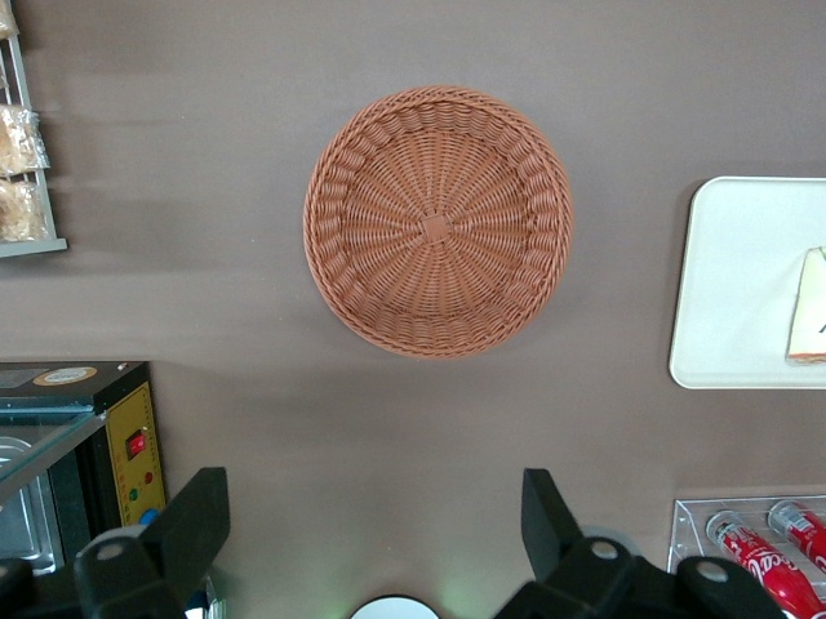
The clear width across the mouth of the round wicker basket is 274 mm.
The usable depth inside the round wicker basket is 44 mm.
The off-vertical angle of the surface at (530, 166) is 28 degrees.
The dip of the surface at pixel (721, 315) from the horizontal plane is 0 degrees.
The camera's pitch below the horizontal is 77 degrees.
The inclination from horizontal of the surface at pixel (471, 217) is 2 degrees.
